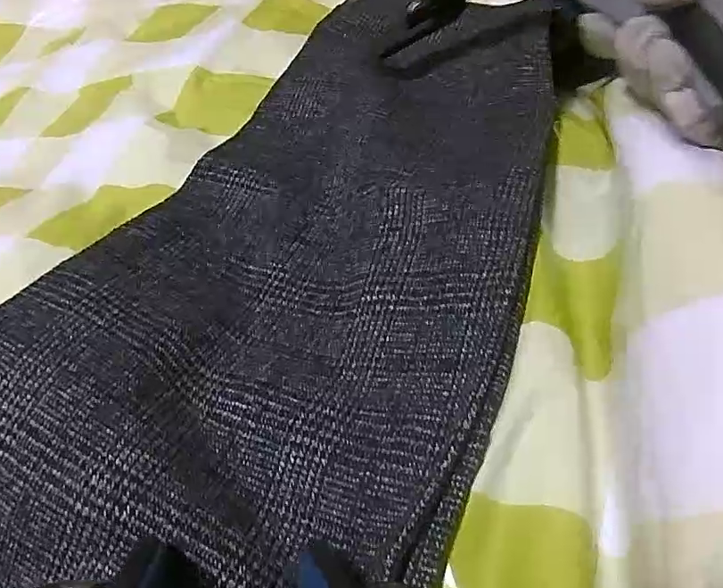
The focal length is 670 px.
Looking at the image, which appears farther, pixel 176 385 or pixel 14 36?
pixel 14 36

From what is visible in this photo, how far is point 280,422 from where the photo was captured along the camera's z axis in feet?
0.588

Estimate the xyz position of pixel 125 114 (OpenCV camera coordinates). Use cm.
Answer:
(-14.1, -11.5, 38.5)

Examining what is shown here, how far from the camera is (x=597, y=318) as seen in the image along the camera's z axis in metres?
0.190

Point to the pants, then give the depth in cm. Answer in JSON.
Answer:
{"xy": [228, 317], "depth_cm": 21.1}

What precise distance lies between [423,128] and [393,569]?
0.187m

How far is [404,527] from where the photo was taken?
0.492 ft

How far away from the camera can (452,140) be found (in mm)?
265

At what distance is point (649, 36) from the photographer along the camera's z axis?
8.83 inches

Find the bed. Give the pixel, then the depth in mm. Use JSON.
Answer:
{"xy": [718, 361], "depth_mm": 139}

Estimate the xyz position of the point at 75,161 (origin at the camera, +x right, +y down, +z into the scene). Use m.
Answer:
(-0.164, -0.083, 0.361)

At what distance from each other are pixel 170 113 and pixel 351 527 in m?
0.290

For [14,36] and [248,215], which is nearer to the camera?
[248,215]

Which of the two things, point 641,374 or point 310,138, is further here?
point 310,138

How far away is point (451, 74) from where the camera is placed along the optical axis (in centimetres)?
30.2

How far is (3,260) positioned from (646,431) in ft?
0.868

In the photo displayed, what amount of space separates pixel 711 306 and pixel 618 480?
0.049 metres

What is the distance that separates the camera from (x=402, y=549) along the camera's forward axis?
0.479 ft

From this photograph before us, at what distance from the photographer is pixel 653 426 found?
0.472 feet
